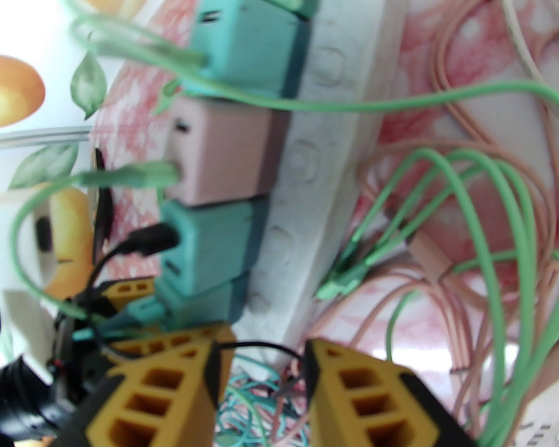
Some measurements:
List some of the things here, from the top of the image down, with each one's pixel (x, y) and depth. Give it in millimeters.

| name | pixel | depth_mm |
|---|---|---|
| teal USB charger | [248, 45] | 89 |
| white power strip | [353, 54] | 93 |
| pink USB charger | [223, 150] | 105 |
| teal USB charger | [219, 243] | 122 |
| teal cable | [407, 297] | 122 |

